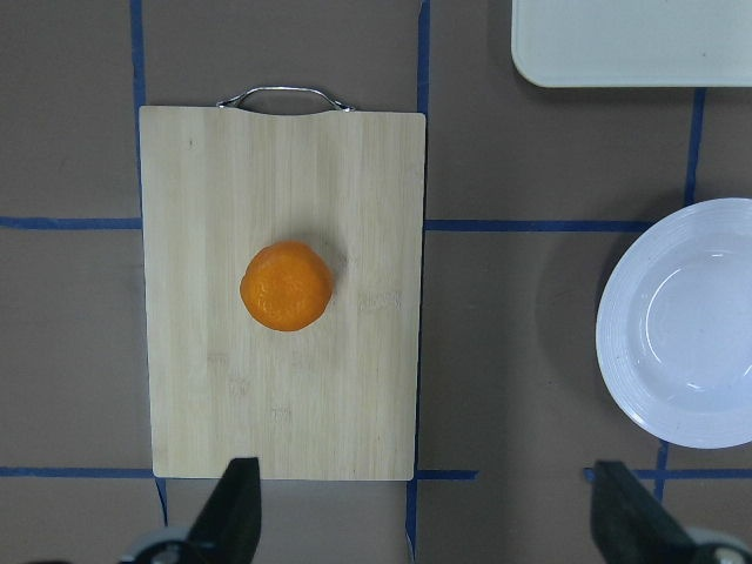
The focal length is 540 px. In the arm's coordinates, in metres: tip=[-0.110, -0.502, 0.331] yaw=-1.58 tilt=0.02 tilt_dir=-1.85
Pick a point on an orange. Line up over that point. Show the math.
Orange: pixel (288, 286)
Where the gripper would land: (389, 304)
Gap right in the image ≈ -0.079 m
Gap up in the image ≈ 0.027 m
Image right, in the arm's axes = (cos(yaw), sin(yaw)) = (cos(-1.58), sin(-1.58)) = (-0.009, -1.000)
Image up, in the arm's axes = (-sin(yaw), cos(yaw)) = (1.000, -0.009)
Move = gap right × image right + gap up × image up = -0.079 × (-0.009, -1.000) + 0.027 × (1.000, -0.009) = (0.028, 0.079) m
New position = tip + move = (-0.110, -0.502) + (0.028, 0.079) = (-0.082, -0.423) m
Length of the move = √(0.028² + 0.079²) = 0.084 m
Lined up before moving (within 0.02 m)? 0.084 ≥ 0.02, so no
